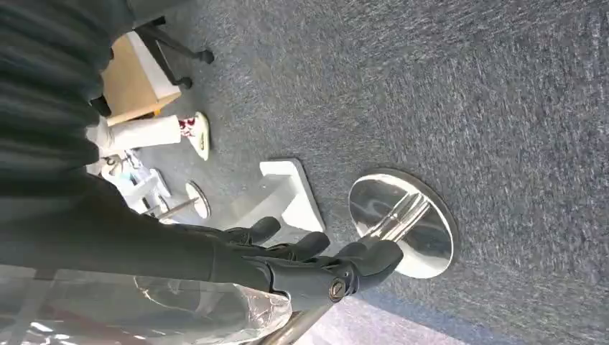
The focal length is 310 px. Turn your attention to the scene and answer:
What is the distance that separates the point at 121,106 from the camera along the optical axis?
162.0 cm

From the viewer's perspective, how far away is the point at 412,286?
94.1cm

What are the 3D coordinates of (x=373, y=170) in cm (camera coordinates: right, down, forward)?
(18.6, -1.1, 85.1)

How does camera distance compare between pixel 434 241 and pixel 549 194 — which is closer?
pixel 549 194

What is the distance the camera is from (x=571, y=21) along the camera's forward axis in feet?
1.430

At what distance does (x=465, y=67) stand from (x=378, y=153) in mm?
298

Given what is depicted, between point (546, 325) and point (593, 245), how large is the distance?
0.828 feet

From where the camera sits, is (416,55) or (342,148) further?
(342,148)

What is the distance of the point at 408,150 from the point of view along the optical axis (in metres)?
0.733

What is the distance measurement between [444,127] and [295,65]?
0.457 metres

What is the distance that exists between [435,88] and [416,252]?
453 mm

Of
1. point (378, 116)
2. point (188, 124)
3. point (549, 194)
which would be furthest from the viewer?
point (188, 124)

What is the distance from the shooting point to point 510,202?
24.00 inches

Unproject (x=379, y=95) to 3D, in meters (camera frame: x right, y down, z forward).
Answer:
(0.174, -0.185, 0.724)

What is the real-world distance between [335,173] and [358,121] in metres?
0.219

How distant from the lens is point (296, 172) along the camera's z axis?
3.602ft

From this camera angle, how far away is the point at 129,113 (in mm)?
1649

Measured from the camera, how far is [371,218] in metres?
0.923

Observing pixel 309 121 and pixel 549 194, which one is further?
pixel 309 121

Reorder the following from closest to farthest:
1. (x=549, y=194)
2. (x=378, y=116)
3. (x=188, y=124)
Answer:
1. (x=549, y=194)
2. (x=378, y=116)
3. (x=188, y=124)

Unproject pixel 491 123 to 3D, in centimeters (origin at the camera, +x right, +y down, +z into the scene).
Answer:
(34.5, -9.4, 57.1)

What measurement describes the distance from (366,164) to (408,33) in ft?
1.162

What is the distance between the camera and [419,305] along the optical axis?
95.4cm
